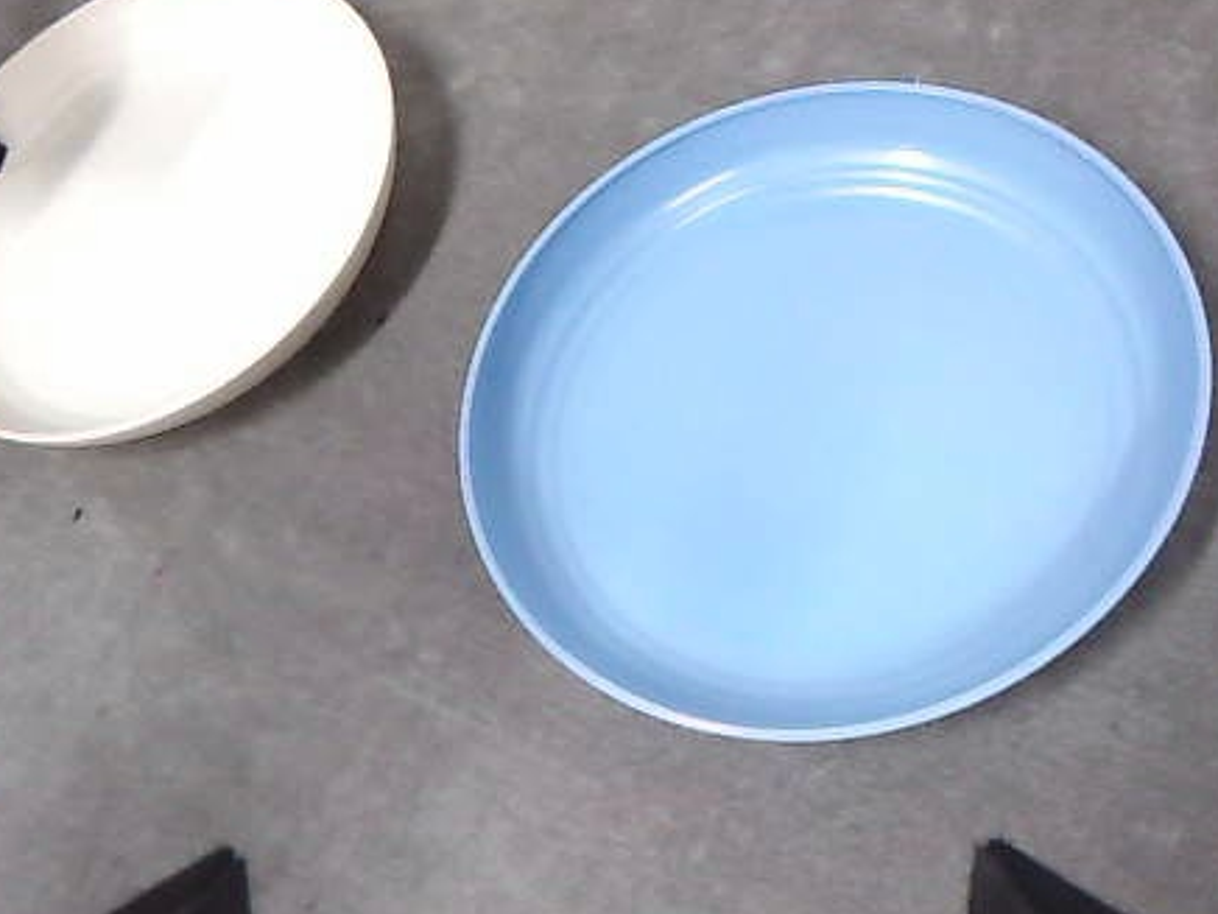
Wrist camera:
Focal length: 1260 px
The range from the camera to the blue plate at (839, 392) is 14 inches.
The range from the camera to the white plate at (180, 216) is 18 inches.
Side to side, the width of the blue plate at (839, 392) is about 8 inches.
